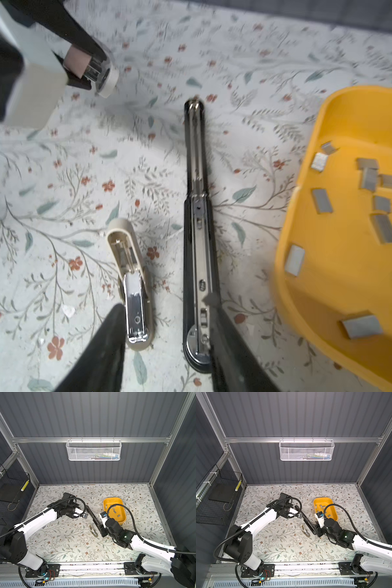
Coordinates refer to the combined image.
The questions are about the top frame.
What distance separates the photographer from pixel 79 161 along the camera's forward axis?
29.6 centimetres

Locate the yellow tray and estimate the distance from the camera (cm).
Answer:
[348,244], 23.9 cm

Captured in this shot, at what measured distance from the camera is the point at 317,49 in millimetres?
386

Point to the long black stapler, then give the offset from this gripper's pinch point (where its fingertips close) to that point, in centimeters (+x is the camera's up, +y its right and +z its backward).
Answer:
(197, 221), offset (2.5, 1.3, -13.2)

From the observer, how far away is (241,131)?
31.2 cm

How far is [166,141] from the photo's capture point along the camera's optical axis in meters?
0.308

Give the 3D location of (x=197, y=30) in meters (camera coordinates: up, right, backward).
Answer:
(0.305, 0.000, -0.430)

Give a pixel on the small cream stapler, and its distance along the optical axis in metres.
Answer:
[131,271], 0.206 metres

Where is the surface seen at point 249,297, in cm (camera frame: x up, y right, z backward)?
(-9.1, 4.8, -21.9)

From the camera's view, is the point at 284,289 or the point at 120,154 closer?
the point at 284,289

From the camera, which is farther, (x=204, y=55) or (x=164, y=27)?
(x=164, y=27)

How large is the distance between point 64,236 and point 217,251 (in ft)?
0.591

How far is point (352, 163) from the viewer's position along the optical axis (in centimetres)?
28.2

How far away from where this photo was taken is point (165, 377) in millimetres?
191

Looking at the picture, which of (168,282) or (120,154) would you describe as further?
(120,154)

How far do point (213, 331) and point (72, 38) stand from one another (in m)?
0.186

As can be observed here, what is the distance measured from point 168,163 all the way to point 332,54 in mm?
316

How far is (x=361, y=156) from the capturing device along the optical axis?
0.938 feet

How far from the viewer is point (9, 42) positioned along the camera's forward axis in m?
0.067

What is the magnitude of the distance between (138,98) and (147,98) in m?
0.015
